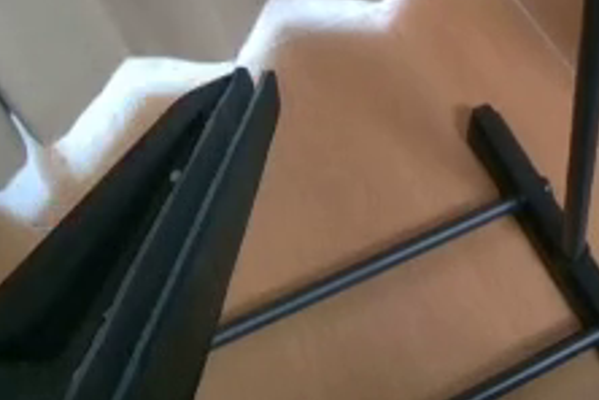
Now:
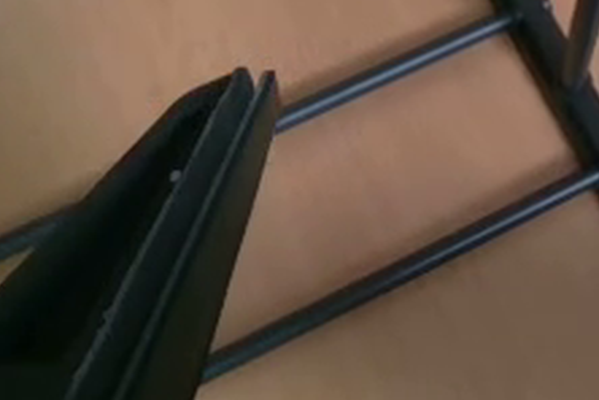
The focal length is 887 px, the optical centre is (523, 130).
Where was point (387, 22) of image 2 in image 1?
[408, 210]
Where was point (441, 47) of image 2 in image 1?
[455, 226]
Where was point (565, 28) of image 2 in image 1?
[561, 201]
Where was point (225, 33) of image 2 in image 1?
[266, 223]
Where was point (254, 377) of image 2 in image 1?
out of view
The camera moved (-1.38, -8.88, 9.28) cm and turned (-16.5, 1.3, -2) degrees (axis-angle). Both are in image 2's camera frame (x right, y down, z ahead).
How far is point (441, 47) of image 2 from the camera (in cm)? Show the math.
In image 1: (455, 226)
Lens distortion: small
With the camera's turn undone = (455, 226) rotated by (16.5, -1.3, 2) degrees = (435, -34)
Disparity in y = -34 - 47 = -81 px
Pixels from centre = -34 - 130 = -164 px
Depth = (focal length * move down - pixels from centre * move ahead) / disparity = (887 * (-8.88) - (-164) * 9.28) / (-81) = (-7876.56 - (-1521.92)) / (-81) = -6354.64 / (-81) = 78.5 cm
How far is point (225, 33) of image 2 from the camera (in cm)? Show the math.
In image 1: (266, 223)
Lens distortion: small
With the camera's turn undone = (266, 223) rotated by (16.5, -1.3, 2) degrees = (242, -45)
Disparity in y = -45 - 33 = -78 px
Pixels from centre = -45 - 130 = -175 px
Depth = (focal length * move down - pixels from centre * move ahead) / disparity = (887 * (-8.88) - (-175) * 9.28) / (-78) = (-7876.56 - (-1624)) / (-78) = -6252.56 / (-78) = 80.2 cm
